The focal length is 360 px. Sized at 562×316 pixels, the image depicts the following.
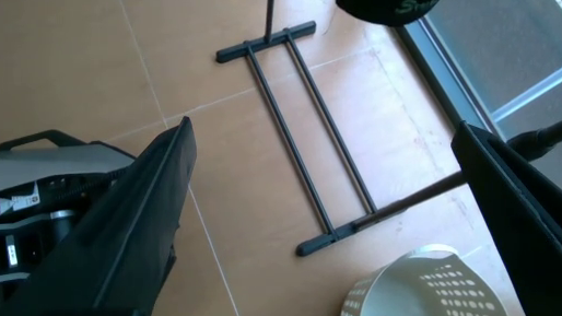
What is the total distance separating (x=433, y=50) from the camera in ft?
3.977

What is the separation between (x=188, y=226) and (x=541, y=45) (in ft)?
3.706

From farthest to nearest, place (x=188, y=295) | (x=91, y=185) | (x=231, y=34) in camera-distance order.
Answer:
1. (x=231, y=34)
2. (x=188, y=295)
3. (x=91, y=185)

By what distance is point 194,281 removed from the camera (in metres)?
1.088

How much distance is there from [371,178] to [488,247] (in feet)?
1.420

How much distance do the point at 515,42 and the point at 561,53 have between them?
0.147 metres

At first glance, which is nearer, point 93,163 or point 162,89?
point 93,163

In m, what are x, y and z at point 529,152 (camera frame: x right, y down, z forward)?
(0.269, -0.006, 0.364)

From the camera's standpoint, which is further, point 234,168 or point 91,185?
point 234,168

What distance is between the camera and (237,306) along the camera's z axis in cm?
108.2

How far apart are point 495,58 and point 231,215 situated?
970 millimetres

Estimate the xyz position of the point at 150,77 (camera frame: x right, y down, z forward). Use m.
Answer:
(-0.459, -0.286, 1.256)

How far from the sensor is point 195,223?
3.723 feet

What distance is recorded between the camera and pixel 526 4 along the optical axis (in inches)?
34.73

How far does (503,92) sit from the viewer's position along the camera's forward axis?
1.058 m

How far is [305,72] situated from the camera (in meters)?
1.272

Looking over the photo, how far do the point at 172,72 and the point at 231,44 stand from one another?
0.241 m

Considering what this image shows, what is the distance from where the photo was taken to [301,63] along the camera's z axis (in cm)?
128.3

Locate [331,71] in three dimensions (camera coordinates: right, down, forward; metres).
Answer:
(0.188, -0.317, 1.279)

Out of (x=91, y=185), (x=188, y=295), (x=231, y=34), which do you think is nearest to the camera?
(x=91, y=185)

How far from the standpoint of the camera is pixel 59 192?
2.979ft

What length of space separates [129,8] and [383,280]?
130.8cm
